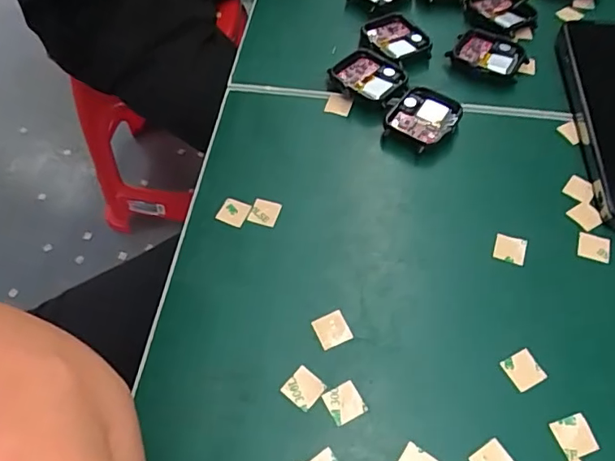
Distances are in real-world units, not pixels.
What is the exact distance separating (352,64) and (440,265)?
15.0cm

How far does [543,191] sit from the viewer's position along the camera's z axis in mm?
297

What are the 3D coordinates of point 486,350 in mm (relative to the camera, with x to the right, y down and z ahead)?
(84, 56, 243)

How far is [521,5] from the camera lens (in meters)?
0.369

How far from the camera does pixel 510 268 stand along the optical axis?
10.53 inches

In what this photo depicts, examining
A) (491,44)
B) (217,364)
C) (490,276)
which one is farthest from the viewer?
(491,44)

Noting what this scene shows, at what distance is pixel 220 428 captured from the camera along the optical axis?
0.736 feet

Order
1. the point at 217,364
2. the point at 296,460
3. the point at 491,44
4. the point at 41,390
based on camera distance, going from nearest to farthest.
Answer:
the point at 41,390, the point at 296,460, the point at 217,364, the point at 491,44

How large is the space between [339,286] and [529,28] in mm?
245

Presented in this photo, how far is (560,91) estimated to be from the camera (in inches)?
12.93

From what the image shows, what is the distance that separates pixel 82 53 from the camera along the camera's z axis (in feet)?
2.221

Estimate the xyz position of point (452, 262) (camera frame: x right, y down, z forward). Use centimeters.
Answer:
(7.5, 1.7, 26.8)

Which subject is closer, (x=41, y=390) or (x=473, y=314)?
(x=41, y=390)

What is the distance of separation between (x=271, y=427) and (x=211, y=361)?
4.2 centimetres

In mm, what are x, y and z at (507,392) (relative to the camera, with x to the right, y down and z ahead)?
(90, 73, 233)

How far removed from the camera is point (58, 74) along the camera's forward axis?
1686mm

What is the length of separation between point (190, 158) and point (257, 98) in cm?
92.9

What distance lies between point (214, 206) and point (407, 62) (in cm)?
16.4

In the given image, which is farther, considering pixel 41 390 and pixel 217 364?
pixel 217 364

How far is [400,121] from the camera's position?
31.1 cm

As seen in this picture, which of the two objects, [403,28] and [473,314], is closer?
[473,314]

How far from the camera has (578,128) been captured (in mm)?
317

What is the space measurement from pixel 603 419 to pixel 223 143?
0.829 feet
